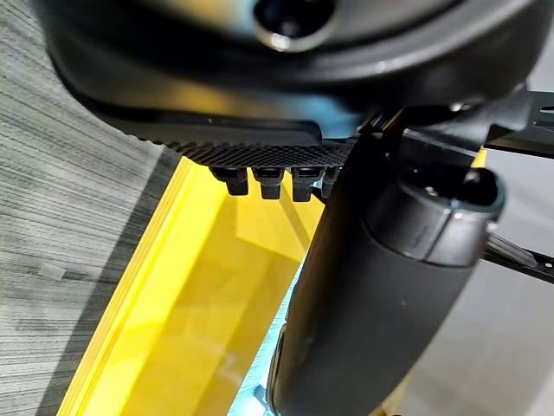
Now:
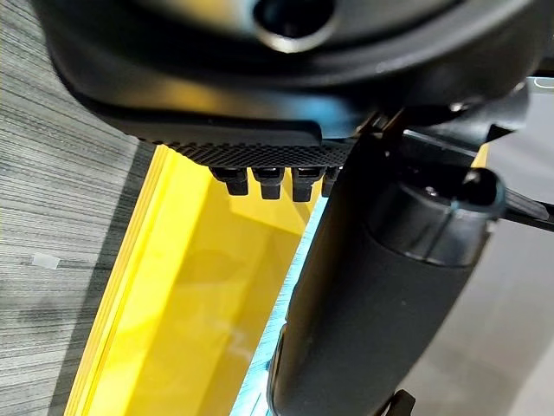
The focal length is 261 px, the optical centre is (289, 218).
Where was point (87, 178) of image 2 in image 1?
[103, 196]
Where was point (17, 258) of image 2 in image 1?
[25, 267]
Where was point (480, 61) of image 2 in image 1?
on the gripper
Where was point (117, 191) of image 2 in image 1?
[129, 209]
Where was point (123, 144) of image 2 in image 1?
[140, 166]
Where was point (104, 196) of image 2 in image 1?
[116, 213]
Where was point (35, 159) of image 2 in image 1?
[56, 175]
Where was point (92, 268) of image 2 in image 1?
[95, 281]
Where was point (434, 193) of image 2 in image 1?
on the gripper
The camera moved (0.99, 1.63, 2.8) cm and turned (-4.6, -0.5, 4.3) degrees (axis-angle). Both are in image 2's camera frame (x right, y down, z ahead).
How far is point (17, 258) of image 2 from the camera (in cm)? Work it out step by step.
In image 1: (25, 267)
Lens distortion: small
Without the rotation = (25, 267) rotated by (4.6, 0.5, -4.3) degrees = (37, 264)
Shift in x = 37 - 17 = 20 px
Pixels from centre = 37 - 289 = -252 px
Depth = (focal length * move right - pixels from centre * move ahead) / shift = (261 * 0.99 - (-252) * 2.8) / 20 = (258.39 - (-705.6)) / 20 = 963.99 / 20 = 48.2 cm
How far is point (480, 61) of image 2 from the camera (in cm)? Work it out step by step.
In image 1: it moves with the camera, so can't triangulate
Depth: about 4.2 cm
